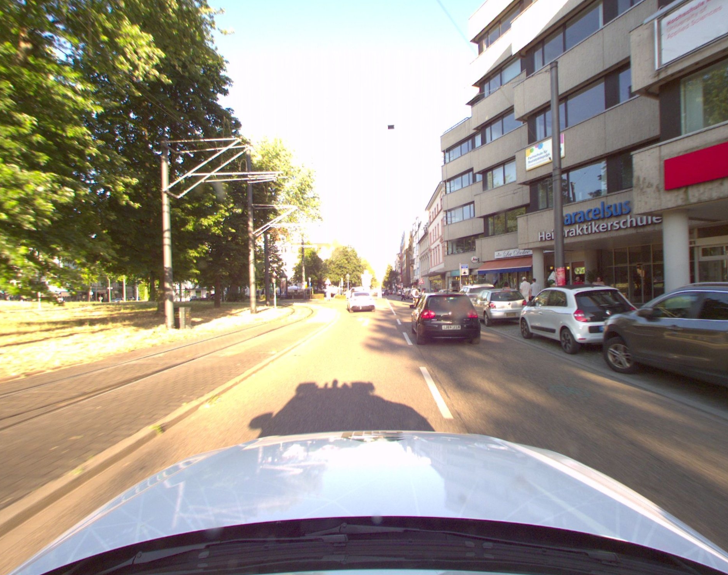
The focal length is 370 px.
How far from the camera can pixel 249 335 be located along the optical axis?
43.9ft

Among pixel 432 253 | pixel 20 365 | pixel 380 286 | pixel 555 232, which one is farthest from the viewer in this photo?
pixel 432 253

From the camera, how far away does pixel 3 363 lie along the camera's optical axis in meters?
7.46

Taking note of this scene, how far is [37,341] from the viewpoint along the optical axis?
10196mm

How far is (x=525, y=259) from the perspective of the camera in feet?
91.8

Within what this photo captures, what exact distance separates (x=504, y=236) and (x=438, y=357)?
24293mm

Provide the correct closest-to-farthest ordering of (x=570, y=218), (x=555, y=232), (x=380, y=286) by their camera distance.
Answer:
(x=555, y=232)
(x=570, y=218)
(x=380, y=286)

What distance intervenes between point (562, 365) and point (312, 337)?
7.97 metres

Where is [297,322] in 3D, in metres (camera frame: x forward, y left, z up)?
(18.30, 3.23, -1.70)

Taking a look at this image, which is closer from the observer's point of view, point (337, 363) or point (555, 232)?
point (337, 363)

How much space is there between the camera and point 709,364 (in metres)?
4.77

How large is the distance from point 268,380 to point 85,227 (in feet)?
33.6

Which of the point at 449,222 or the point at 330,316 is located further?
the point at 449,222

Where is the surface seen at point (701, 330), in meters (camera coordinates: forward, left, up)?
(4.93, -4.48, -0.57)

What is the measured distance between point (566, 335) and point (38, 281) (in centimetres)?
1314

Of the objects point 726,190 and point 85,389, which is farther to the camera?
point 726,190

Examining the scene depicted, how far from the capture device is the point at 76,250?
36.5 feet

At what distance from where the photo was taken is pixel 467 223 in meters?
44.9

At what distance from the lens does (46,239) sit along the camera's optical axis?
9.75 m

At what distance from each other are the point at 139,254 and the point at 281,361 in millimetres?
14576

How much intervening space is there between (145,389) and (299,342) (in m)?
5.63

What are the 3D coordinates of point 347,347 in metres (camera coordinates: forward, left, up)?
(10.26, 0.44, -1.63)

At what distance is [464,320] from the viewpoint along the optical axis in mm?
9664
